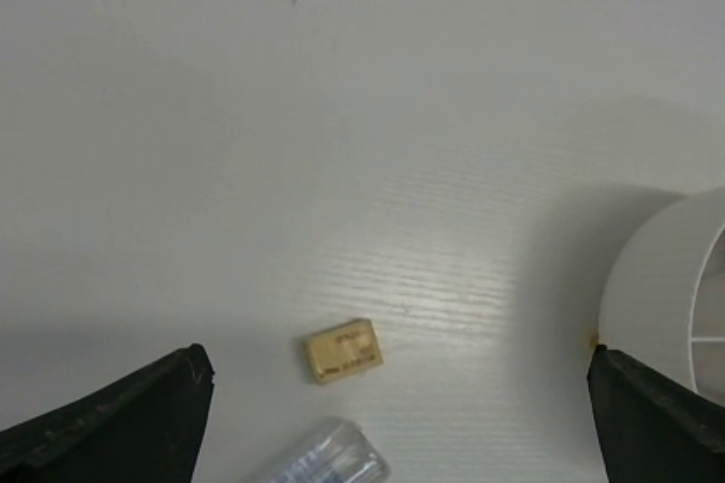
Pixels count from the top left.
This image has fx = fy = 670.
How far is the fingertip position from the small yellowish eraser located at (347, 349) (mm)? 163 mm.
